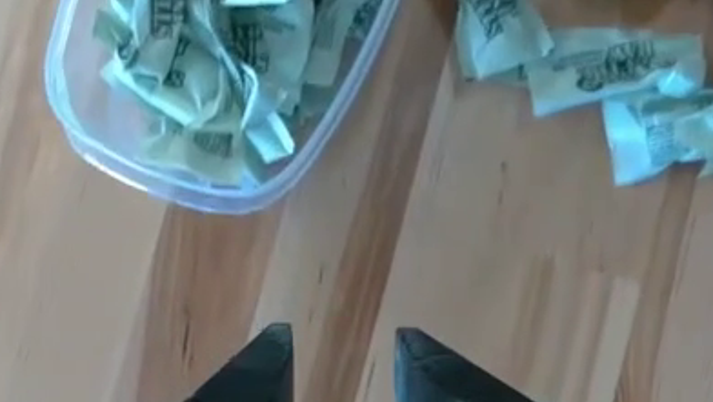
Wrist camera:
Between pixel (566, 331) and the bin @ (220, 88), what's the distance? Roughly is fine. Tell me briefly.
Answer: ~15 centimeters
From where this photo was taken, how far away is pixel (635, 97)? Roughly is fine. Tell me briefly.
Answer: Roughly 22 centimeters.
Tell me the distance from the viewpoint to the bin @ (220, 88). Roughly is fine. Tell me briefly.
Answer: About 20 centimeters.
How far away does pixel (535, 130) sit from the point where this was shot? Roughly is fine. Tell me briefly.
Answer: 23 centimeters.
